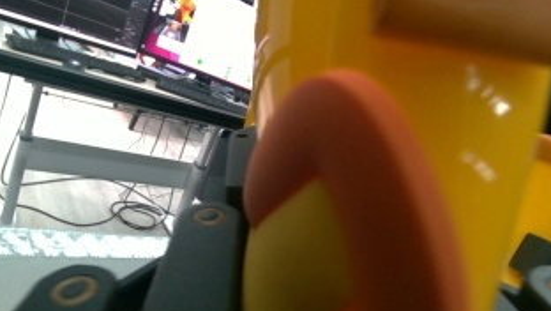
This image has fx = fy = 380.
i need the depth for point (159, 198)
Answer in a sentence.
The estimated depth of point (159, 198) from the camera is 223.0 centimeters.
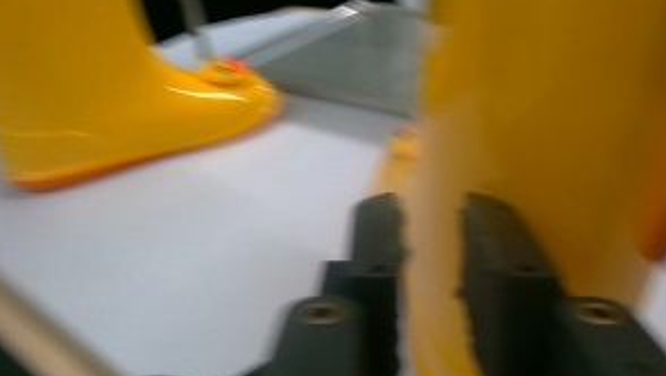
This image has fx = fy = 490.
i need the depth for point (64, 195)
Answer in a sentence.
The estimated depth of point (64, 195) from the camera is 37.4 centimeters.
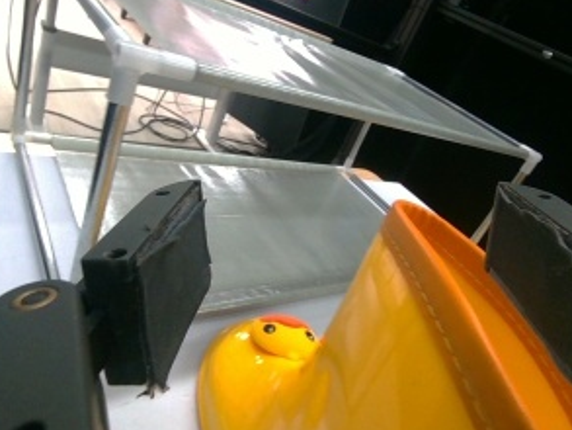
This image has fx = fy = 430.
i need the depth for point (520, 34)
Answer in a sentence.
The estimated depth of point (520, 34) from the camera is 128.2 centimeters.
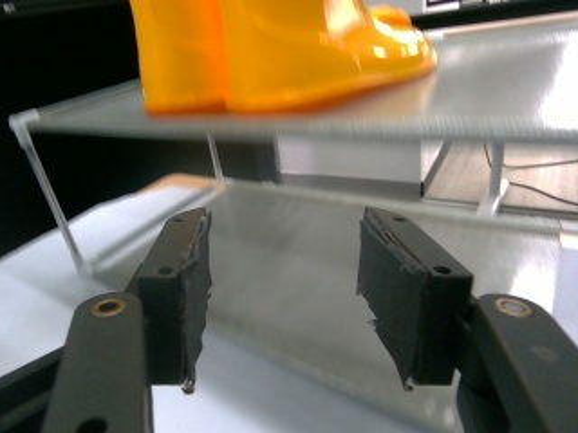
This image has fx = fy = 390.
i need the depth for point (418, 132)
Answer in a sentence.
The estimated depth of point (418, 132) from the camera is 16.6 centimeters.
